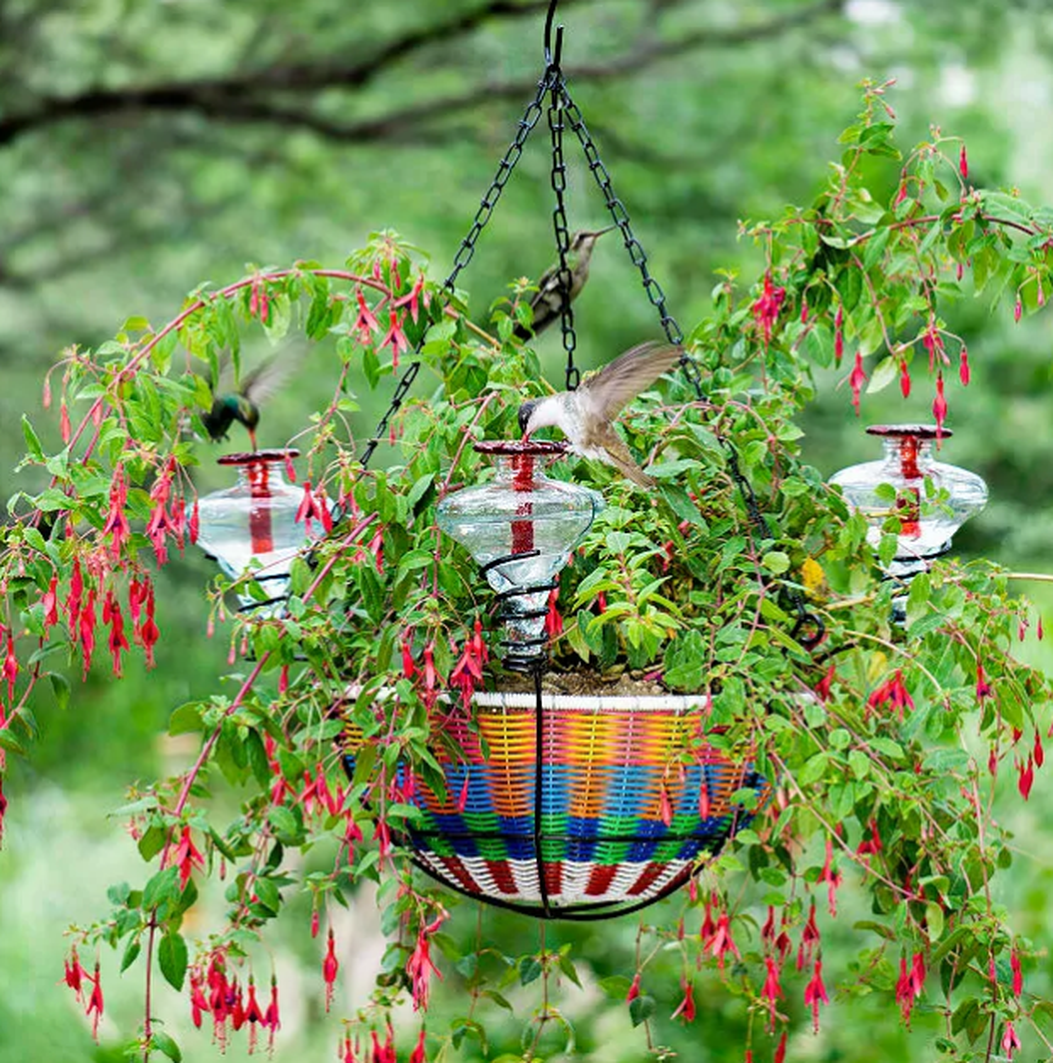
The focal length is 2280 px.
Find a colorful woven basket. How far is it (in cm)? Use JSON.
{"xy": [584, 803], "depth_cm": 158.2}
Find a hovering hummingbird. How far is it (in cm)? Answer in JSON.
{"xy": [603, 407], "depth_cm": 155.2}
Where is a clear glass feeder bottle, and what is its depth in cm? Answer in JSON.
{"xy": [522, 535], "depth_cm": 153.0}
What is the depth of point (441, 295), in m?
1.710
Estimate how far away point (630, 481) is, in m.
1.618
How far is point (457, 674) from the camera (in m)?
1.512
